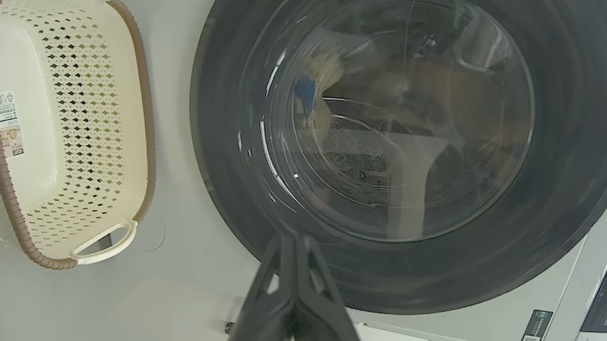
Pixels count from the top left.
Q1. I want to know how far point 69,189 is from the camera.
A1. Point 69,189 sits about 21 inches away.

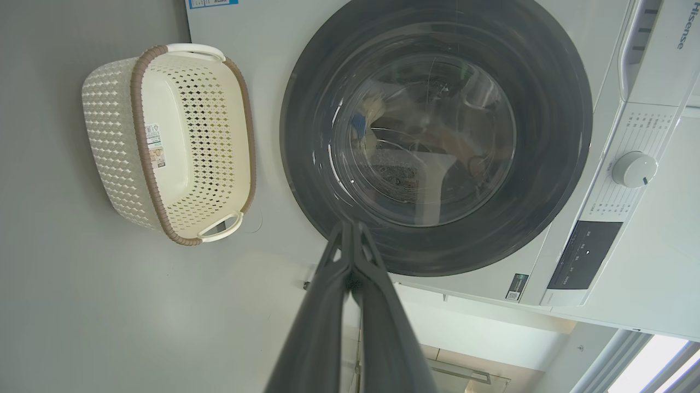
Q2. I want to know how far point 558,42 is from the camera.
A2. Point 558,42 sits about 13 inches away.

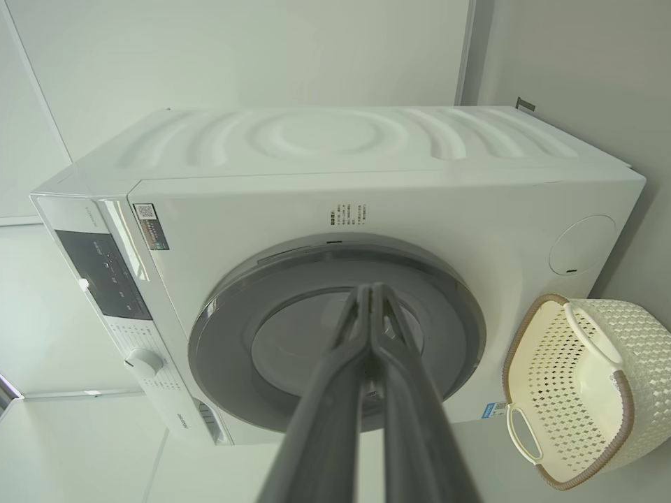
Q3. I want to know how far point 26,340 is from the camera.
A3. Point 26,340 sits about 54 inches away.

